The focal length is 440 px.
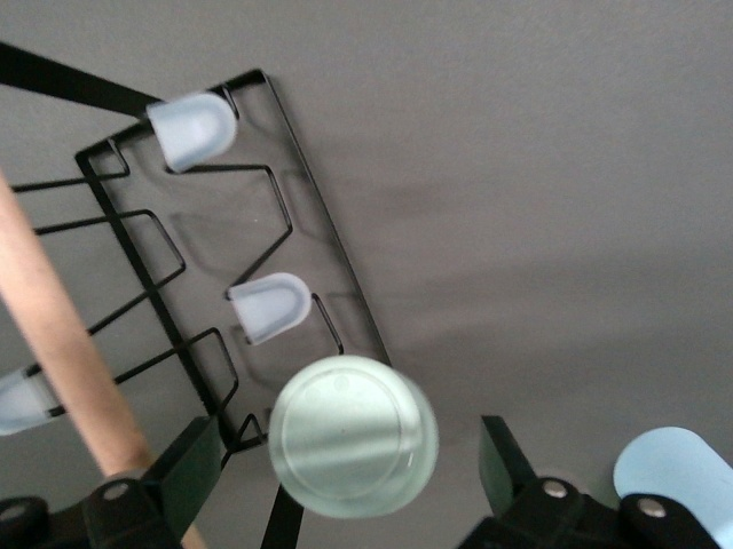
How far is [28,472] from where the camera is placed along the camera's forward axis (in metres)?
0.326

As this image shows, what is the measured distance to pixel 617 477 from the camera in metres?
0.334

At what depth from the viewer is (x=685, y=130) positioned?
0.289 m

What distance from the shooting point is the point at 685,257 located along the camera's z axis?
0.307 m

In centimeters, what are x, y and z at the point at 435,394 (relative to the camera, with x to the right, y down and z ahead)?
(4.8, 8.6, 32.2)

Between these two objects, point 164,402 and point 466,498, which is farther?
point 466,498

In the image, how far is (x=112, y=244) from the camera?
0.963ft

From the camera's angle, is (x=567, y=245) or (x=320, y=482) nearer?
(x=320, y=482)

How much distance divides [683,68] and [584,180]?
0.297 ft

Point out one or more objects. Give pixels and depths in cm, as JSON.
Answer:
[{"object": "sage green cup", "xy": [353, 436], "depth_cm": 15.5}]

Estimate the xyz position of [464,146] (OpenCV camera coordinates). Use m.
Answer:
(0.062, -0.084, 0.287)

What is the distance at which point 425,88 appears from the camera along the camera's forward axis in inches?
10.99

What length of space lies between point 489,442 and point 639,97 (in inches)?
10.37

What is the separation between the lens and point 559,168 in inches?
11.48

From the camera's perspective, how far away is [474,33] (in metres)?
0.273

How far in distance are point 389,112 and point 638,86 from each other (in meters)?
0.161

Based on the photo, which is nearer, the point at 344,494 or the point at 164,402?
the point at 344,494
